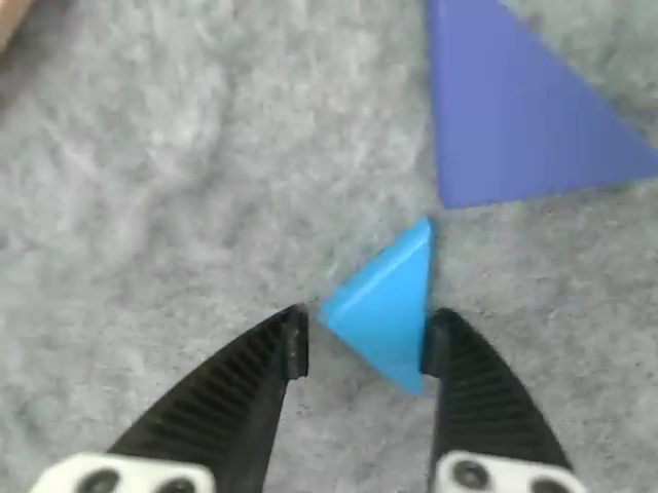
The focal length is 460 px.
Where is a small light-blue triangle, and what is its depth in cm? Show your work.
Position in the image: (385, 303)
Edges: (328, 297), (427, 306)
Size in pixels = √((427 - 328)² + (306 - 297)²) = 99 px
Physical size ≈ 2.4 cm
Depth = focal length · physical size / size in pixels = 460 · 2.4 / 99 = 11.2 cm
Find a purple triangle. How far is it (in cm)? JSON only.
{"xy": [513, 123], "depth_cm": 9.1}
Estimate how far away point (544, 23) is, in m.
0.09
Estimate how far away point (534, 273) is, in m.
0.11
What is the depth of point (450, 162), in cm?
9.4
